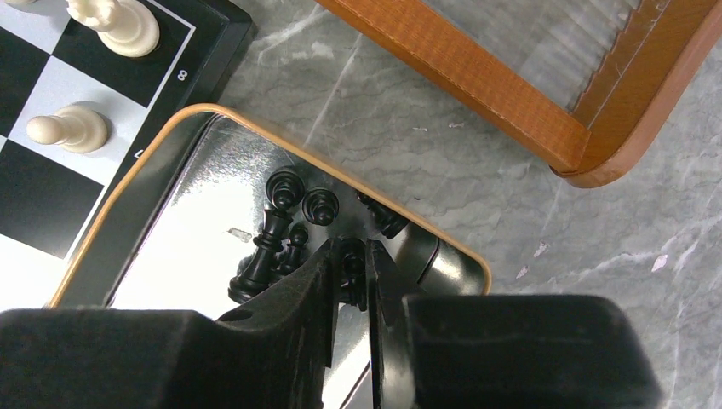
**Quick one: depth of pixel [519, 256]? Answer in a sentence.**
The z-distance from the camera to pixel [519, 256] is 18.8 centimeters.

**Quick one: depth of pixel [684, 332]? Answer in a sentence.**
The z-distance from the camera to pixel [684, 332] is 22.2 centimeters.

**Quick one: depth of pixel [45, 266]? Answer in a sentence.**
The z-distance from the camera to pixel [45, 266] is 13.1 centimeters.

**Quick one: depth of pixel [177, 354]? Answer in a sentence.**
The z-distance from the camera to pixel [177, 354] is 3.3 centimeters.

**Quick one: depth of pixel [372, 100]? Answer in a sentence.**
The z-distance from the camera to pixel [372, 100] is 15.8 centimeters.

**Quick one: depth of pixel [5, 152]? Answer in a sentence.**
The z-distance from the camera to pixel [5, 152] is 12.2 centimeters.

